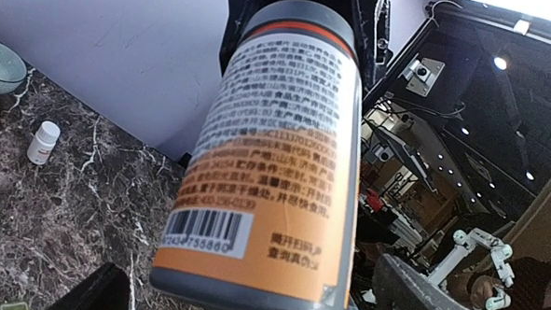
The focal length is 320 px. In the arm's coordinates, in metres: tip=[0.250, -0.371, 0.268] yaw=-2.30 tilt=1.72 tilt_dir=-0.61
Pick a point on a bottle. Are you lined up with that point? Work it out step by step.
Bottle: at (42, 145)
Going straight down, the gripper lands at: (252, 281)
Gap right in the image ~ -0.181 m
Gap up in the image ~ 0.272 m
Image right, in the arm's axes = (cos(yaw), sin(yaw)) = (cos(-2.30), sin(-2.30)) = (-0.666, -0.746)
Image up, in the arm's axes = (-sin(yaw), cos(yaw)) = (0.746, -0.666)
Move = gap right * image right + gap up * image up = -0.181 * (-0.666, -0.746) + 0.272 * (0.746, -0.666) = (0.323, -0.046) m
New position = tip + move = (0.250, -0.371) + (0.323, -0.046) = (0.573, -0.417) m
Distance to move = sqrt(0.323**2 + (-0.046)**2) = 0.326 m
Lined up (within 0.02 m)? 0.326 >= 0.02, so no
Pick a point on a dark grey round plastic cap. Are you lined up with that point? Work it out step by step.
Dark grey round plastic cap: at (305, 11)
Going straight down, the gripper lands at: (252, 281)
Gap right in the image ~ -0.037 m (as if seen from straight overhead; perspective puts the point's pixel right of the landing spot)
Gap up in the image ~ 0.039 m
Image right, in the arm's axes = (cos(yaw), sin(yaw)) = (cos(-2.30), sin(-2.30)) = (-0.666, -0.746)
Image up, in the arm's axes = (-sin(yaw), cos(yaw)) = (0.746, -0.666)
Move = gap right * image right + gap up * image up = -0.037 * (-0.666, -0.746) + 0.039 * (0.746, -0.666) = (0.054, 0.002) m
New position = tip + move = (0.250, -0.371) + (0.054, 0.002) = (0.304, -0.369) m
Distance to move = sqrt(0.054**2 + 0.002**2) = 0.054 m
Lined up (within 0.02 m)? 0.054 >= 0.02, so no
